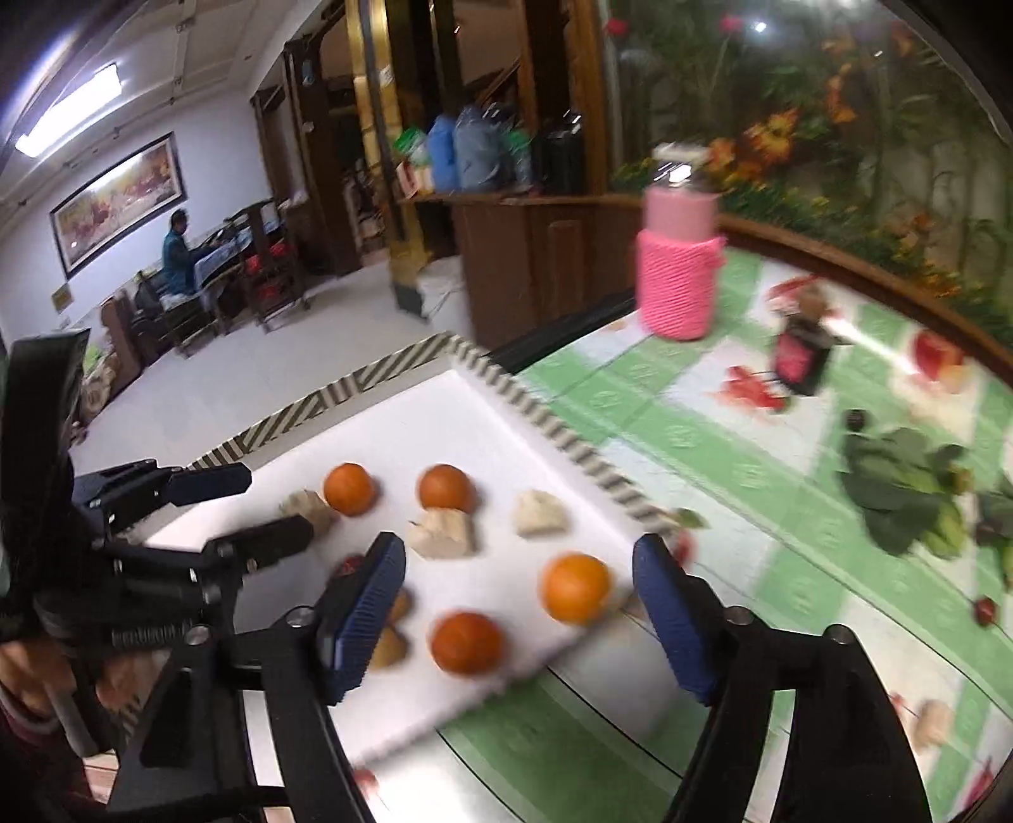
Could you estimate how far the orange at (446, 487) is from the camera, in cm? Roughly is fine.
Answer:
20 centimeters
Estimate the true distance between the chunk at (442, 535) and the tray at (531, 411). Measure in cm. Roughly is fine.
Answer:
9 centimeters
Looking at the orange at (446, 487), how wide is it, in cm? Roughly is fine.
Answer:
3 centimeters
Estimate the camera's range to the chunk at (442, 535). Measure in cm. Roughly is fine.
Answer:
18 centimeters
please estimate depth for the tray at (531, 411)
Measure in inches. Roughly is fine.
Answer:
9 inches
